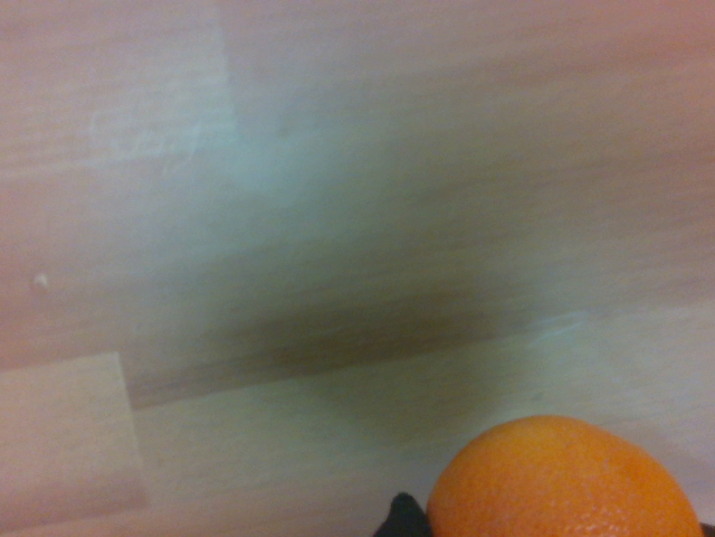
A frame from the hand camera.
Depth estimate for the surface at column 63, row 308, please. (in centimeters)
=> 15.2 centimetres
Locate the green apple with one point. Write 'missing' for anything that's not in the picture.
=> missing
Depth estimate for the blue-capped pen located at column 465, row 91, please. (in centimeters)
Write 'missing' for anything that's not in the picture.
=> missing
